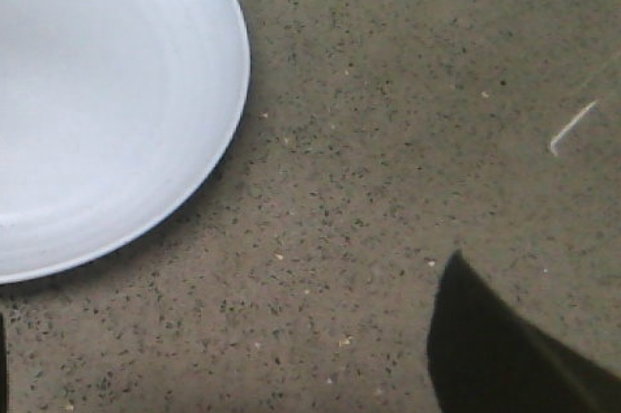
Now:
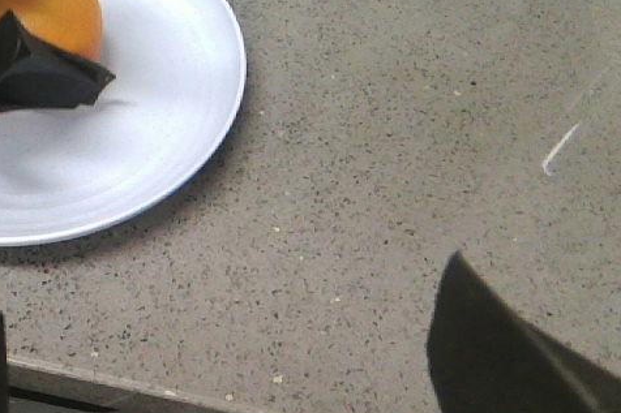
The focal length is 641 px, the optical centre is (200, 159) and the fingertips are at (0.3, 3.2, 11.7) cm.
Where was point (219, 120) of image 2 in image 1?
[218, 130]
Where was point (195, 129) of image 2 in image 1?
[190, 136]
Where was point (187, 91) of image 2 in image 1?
[180, 90]
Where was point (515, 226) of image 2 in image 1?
[545, 254]
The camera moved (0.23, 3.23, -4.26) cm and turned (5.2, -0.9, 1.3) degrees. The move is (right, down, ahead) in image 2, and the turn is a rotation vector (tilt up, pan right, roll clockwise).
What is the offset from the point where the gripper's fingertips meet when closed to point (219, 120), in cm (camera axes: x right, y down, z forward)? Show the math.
Same point in image 1: (218, 130)
Lens distortion: small
Corrected for the turn = (218, 130) rotated by (-5.2, 0.9, -1.3) degrees = (228, 188)
Disparity in y = 188 − 120 = 68 px
Pixels from centre = 188 − 159 = 29 px
Depth = (focal length × move down − pixels from centre × move ahead) / disparity = (641 × 3.23 − 29 × (-4.26)) / 68 = (2070.43 − (-123.54)) / 68 = 2193.97 / 68 = 32.3 cm
Right of the camera = (x − centre x) × depth / focal length = (219 − 200) × 32.3 / 641 = 1.0 cm
Down from the camera = (y − centre y) × depth / focal length = (120 − 159) × 32.3 / 641 = -2.0 cm
From the fingertips = (right, down, depth) − fingertips = (1.0, -2.0, 32.3) − (0.3, 3.2, 11.7) = (0.7, -5.2, 20.6) cm
Is that point where the fingertips would close? no
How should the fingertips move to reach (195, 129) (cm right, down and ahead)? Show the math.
Same point in image 1: (190, 136)
Lens distortion: small
Corrected for the turn = (190, 136) rotated by (-5.2, 0.9, -1.3) degrees = (200, 194)
Disparity in y = 194 − 129 = 65 px
Pixels from centre = 194 − 159 = 35 px
Depth = (focal length × move down − pixels from centre × move ahead) / disparity = (641 × 3.23 − 35 × (-4.26)) / 65 = (2070.43 − (-149.1)) / 65 = 2219.53 / 65 = 34.1 cm
Right of the camera = (x − centre x) × depth / focal length = (195 − 200) × 34.1 / 641 = -0.3 cm
Down from the camera = (y − centre y) × depth / focal length = (129 − 159) × 34.1 / 641 = -1.6 cm
From the fingertips = (right, down, depth) − fingertips = (-0.3, -1.6, 34.1) − (0.3, 3.2, 11.7) = (-0.6, -4.8, 22.4) cm
Is that point where the fingertips would close? no
